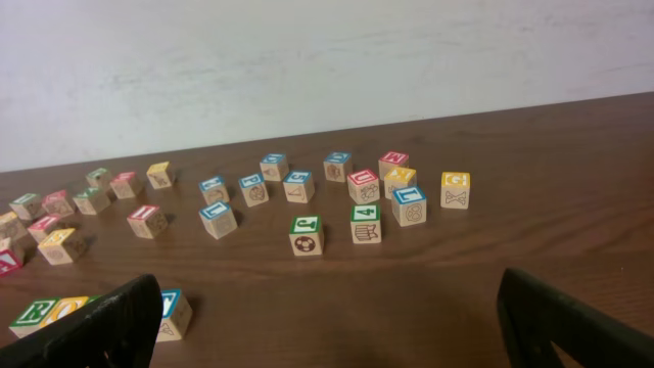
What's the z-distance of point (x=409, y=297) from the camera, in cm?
28.5 centimeters.
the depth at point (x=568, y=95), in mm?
578 millimeters.
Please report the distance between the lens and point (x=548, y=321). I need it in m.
0.072 meters.
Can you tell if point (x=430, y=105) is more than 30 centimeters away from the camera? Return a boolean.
True
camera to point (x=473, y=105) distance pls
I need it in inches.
23.3 inches.
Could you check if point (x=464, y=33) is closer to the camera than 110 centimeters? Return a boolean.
True
